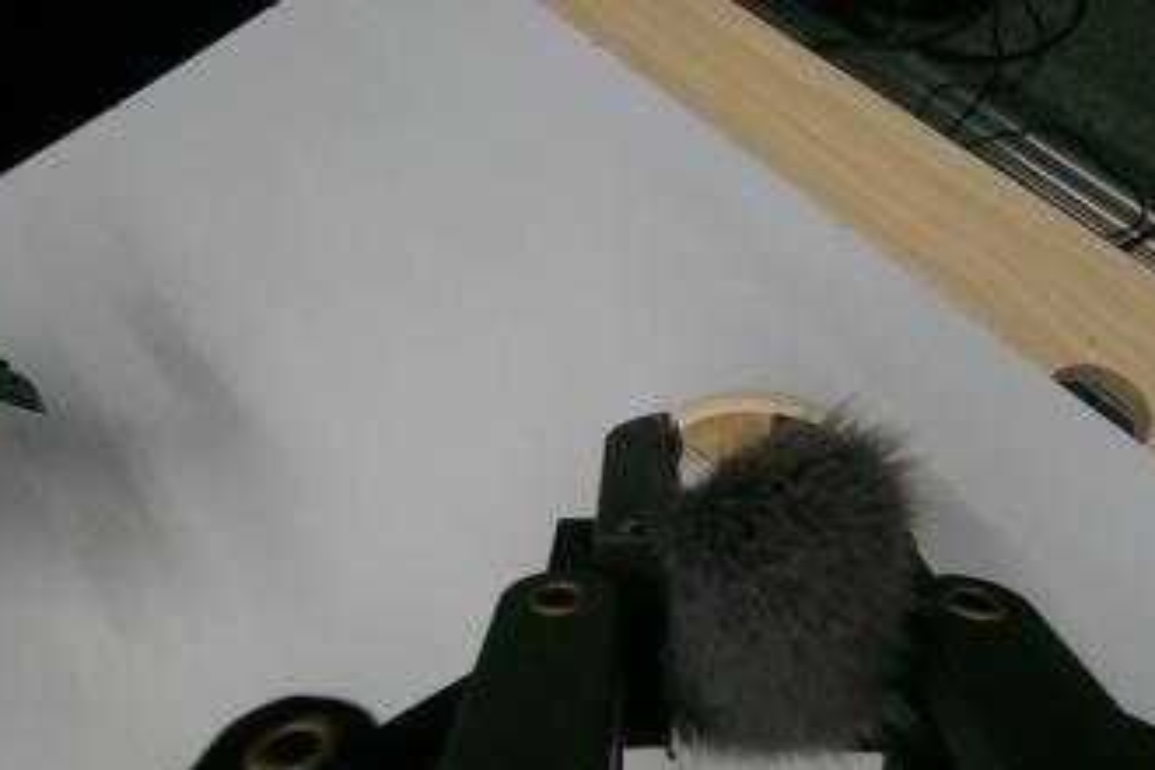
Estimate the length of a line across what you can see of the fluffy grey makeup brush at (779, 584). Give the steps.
Physical size ~ 2.3 cm
Endpoints: (666, 584), (911, 584)
Size in pixels = 911 - 666 = 245 px
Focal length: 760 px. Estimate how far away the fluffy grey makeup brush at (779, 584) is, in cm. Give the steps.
Distance from the camera = focal length * physical size / size in pixels = 760 * 2.3 / 245 = 7.1 cm
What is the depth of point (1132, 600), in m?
0.303
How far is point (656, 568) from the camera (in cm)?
8.1
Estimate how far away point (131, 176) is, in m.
0.474
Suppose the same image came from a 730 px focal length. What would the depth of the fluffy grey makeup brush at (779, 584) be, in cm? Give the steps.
Distance from the camera = focal length * physical size / size in pixels = 730 * 2.3 / 245 = 6.9 cm
